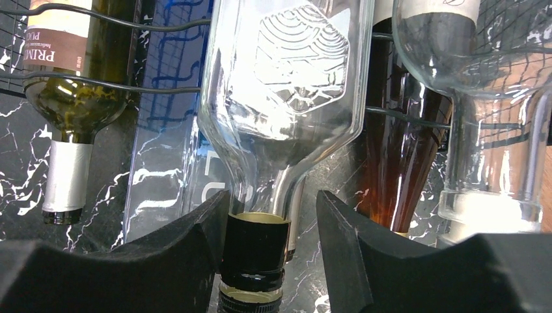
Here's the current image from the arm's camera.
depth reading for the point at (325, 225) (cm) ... 12
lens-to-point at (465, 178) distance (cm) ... 11
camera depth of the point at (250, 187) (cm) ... 13
